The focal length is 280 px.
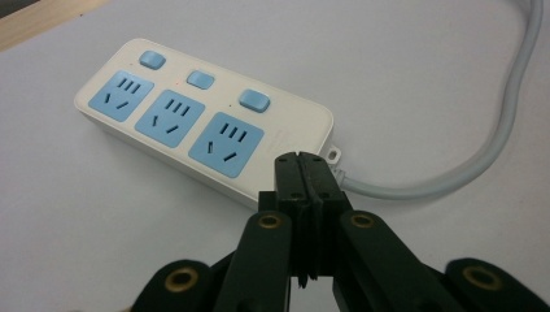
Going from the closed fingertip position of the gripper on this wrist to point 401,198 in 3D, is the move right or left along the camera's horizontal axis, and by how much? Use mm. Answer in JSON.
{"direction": "right", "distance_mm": 69}

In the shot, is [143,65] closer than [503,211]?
No

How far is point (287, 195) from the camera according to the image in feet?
0.267

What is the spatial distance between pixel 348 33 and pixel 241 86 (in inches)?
4.68

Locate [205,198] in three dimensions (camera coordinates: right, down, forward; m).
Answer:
(-0.045, 0.027, 0.183)

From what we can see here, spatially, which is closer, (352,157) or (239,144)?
(239,144)

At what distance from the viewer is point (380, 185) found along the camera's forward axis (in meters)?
0.181

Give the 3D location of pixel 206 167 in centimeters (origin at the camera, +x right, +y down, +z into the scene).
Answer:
(-3.8, 0.6, 15.9)

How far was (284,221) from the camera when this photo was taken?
0.071 m

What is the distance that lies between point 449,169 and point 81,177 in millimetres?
250

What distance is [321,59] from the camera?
0.229m

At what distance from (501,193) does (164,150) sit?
20.8cm

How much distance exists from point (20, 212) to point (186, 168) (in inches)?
4.84

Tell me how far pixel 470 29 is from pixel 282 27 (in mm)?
159

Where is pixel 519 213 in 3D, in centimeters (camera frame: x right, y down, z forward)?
(14.7, 3.4, 16.8)

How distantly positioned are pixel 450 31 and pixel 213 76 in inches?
7.96

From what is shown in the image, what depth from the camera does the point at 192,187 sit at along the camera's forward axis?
7.36 inches

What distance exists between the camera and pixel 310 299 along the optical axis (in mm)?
155

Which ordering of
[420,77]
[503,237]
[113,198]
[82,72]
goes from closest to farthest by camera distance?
1. [503,237]
2. [113,198]
3. [420,77]
4. [82,72]

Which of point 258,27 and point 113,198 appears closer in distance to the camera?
point 113,198

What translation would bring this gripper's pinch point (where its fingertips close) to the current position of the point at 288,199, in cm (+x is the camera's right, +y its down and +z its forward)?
(-0.6, 0.5, -3.4)

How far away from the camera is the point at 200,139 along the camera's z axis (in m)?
0.166

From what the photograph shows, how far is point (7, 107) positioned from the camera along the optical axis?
23.0 cm

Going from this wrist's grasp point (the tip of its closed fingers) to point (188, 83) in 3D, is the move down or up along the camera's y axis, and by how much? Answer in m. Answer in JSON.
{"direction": "up", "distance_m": 0.055}

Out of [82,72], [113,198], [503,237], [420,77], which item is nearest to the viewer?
[503,237]

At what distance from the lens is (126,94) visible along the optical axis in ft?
0.612

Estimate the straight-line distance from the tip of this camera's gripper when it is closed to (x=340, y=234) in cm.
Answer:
4.5
